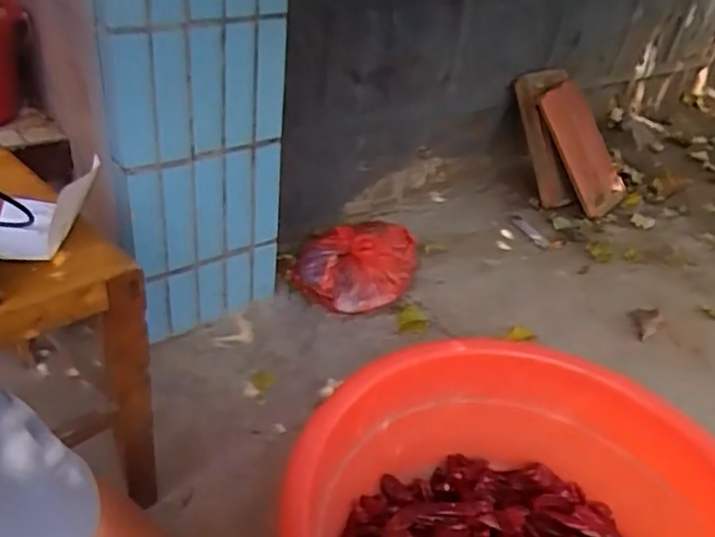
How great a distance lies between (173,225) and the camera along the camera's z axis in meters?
1.03

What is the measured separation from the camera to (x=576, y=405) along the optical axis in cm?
90.7

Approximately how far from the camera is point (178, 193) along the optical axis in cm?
101.3

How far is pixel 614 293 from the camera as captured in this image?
1.34 meters

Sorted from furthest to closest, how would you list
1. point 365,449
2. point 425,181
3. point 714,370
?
point 425,181, point 714,370, point 365,449

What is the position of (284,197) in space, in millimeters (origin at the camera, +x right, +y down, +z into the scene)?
(-154, -150, 1318)

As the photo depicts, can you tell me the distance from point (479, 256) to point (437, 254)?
9.6 centimetres

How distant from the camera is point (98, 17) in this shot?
909mm

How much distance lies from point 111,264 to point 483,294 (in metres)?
0.83

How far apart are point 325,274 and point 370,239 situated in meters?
0.11

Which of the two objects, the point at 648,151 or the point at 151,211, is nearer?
the point at 151,211

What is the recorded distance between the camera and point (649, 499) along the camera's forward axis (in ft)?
2.83

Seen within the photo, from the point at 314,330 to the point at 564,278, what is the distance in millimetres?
582

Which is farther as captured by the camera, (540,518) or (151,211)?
(151,211)

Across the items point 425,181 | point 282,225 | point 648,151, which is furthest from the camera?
point 648,151

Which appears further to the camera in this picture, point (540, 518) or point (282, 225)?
point (282, 225)

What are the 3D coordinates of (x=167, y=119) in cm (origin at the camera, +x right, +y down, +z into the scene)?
(-29.2, -22.9, 96.1)

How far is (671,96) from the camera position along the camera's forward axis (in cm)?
196.2

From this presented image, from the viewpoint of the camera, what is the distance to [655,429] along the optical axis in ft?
2.74

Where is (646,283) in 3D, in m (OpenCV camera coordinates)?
(0.638, 0.034, 1.380)

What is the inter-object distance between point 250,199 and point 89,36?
351 millimetres

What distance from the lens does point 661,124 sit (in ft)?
6.43

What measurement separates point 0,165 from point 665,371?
44.26 inches
